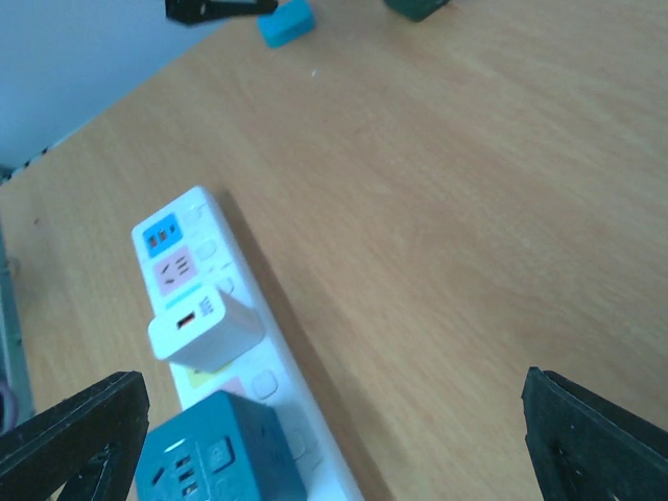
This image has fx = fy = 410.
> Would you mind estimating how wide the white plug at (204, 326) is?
6.1cm
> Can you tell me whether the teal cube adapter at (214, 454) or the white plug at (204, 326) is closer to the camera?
the teal cube adapter
